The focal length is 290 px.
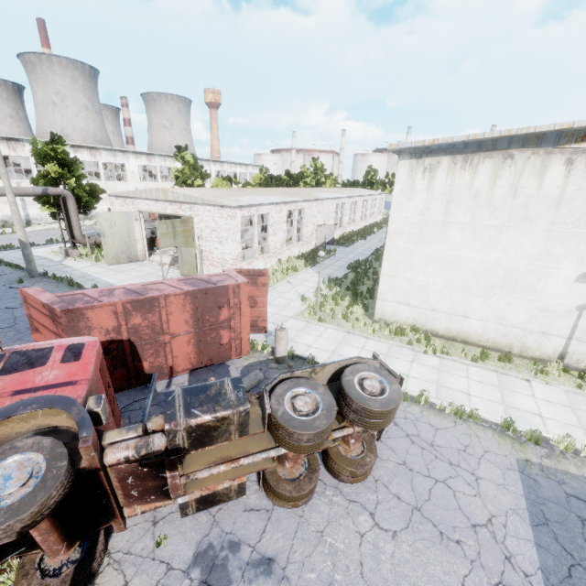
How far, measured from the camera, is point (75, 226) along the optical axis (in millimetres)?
23625

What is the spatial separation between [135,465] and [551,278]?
14347mm

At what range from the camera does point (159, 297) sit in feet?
29.9

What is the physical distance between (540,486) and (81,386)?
1035 cm

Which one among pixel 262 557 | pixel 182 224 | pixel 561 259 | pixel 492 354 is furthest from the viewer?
pixel 182 224

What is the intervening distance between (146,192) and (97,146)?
29.1 meters

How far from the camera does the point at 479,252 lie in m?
11.9

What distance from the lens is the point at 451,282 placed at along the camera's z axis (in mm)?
12758

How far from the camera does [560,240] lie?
1066 cm

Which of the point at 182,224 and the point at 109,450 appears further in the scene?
the point at 182,224

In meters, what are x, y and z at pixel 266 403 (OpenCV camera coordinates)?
(-0.48, 2.04, 5.41)

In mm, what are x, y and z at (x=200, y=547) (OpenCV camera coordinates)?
(-1782, 4871, 5617)

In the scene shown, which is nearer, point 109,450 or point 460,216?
point 109,450

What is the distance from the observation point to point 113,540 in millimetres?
5660

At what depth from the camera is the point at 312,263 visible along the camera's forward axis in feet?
79.9

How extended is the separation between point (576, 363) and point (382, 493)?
10494mm

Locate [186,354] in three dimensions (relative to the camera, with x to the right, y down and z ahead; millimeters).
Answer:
(-3746, 2170, 10289)

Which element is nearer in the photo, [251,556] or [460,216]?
[251,556]

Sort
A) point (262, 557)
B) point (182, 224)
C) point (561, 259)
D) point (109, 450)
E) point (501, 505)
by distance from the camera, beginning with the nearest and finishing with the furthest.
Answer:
point (109, 450) → point (262, 557) → point (501, 505) → point (561, 259) → point (182, 224)

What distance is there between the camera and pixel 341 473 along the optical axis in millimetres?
6867

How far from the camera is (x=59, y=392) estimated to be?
5086 millimetres

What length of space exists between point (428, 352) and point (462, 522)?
680 cm

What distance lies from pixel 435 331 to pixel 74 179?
2848 cm
